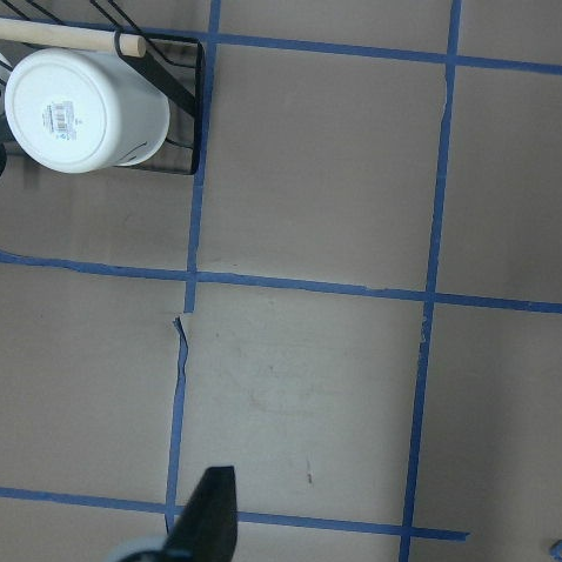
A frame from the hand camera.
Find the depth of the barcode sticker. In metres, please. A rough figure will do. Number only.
0.39
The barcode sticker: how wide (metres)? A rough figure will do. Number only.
0.02
